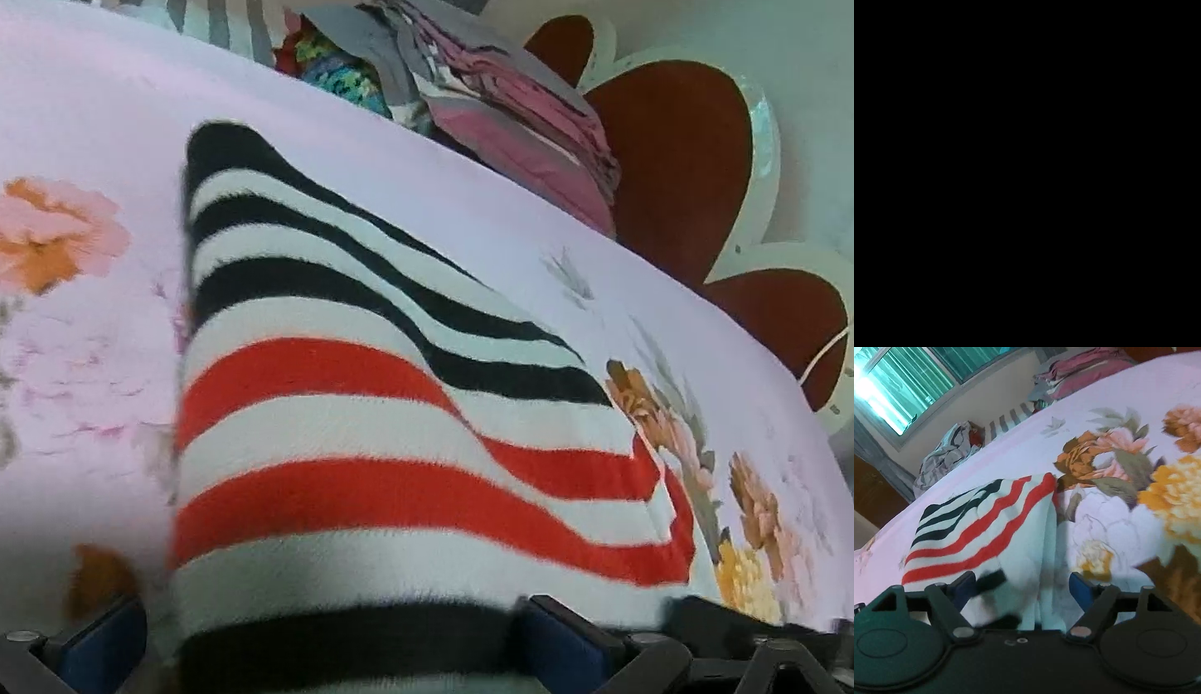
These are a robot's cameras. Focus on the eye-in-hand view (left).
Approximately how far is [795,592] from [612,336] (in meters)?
0.296

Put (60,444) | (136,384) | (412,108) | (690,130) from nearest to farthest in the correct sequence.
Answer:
(60,444) → (136,384) → (412,108) → (690,130)

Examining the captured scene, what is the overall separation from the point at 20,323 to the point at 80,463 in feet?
0.182

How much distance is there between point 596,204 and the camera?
106.6 centimetres

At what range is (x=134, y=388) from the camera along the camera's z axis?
18.3 cm

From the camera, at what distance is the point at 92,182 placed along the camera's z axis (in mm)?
231

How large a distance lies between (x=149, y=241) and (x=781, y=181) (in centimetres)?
129.0

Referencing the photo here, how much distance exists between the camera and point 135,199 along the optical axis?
242 mm

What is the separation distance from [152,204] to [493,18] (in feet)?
5.714

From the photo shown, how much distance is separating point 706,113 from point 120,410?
4.605 feet

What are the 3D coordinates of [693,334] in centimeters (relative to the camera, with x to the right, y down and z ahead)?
(29.1, -2.3, 63.4)

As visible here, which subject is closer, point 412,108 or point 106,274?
point 106,274

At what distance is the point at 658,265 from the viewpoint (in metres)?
1.266

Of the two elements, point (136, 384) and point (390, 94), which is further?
point (390, 94)

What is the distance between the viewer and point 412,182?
1.387 feet

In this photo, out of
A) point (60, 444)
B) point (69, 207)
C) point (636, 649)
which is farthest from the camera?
point (69, 207)

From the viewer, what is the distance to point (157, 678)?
126 millimetres

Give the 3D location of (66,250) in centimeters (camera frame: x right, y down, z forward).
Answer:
(-13.0, -4.0, 20.0)

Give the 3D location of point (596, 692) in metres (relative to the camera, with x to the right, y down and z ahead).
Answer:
(0.025, 0.046, 0.074)

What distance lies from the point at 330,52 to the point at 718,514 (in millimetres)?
1041

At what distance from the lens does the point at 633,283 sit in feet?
1.957

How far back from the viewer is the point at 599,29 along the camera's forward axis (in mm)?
1528

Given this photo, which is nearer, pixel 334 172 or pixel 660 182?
pixel 334 172
